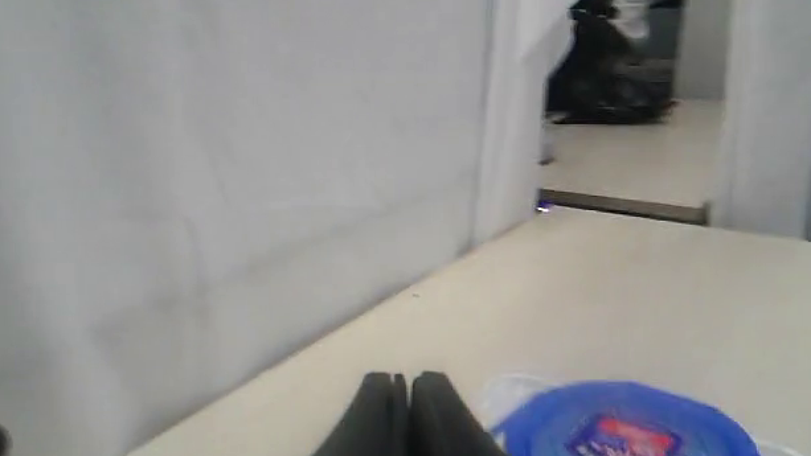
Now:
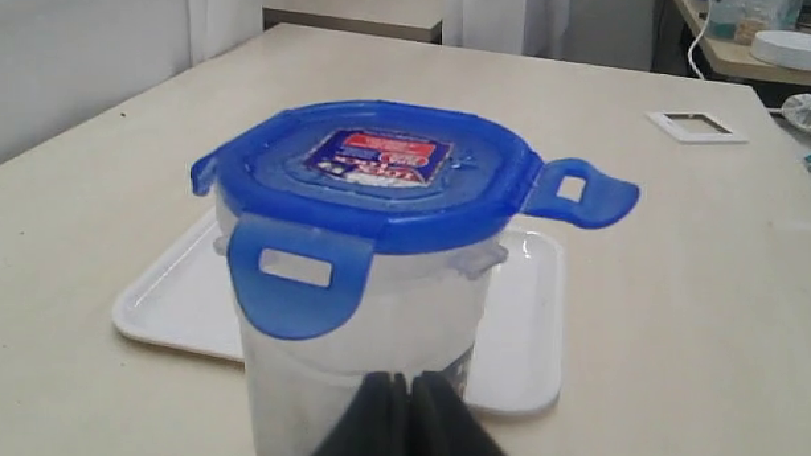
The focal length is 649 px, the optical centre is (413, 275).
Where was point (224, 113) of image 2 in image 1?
[497, 296]
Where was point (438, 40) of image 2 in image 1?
[705, 221]
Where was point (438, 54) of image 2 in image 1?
[704, 238]
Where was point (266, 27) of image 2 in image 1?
[540, 207]
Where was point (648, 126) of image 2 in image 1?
out of view
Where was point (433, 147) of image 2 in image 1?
[670, 439]
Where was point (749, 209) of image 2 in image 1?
out of view
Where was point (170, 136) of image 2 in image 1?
[452, 317]
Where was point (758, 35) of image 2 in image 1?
out of view
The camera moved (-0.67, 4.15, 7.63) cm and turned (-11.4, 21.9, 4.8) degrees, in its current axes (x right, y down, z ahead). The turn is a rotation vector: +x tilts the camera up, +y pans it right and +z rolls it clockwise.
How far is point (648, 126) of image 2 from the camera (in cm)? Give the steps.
Match in image 1: out of view, so can't triangulate
Estimated depth ≈ 71.3 cm
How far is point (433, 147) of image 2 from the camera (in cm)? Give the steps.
Match in image 1: (670, 439)
Lens distortion: small
With the camera's turn undone = (670, 439) rotated by (11.4, -21.9, -4.8) degrees = (412, 289)
Disparity in y = 289 - 147 = 142 px
Pixels from centre = 289 - 275 = 14 px
Depth = (focal length × move down - pixels from centre × move ahead) / disparity = (649 × 4.15 - 14 × 7.63) / 142 = (2693.35 - 106.82) / 142 = 2586.53 / 142 = 18.2 cm
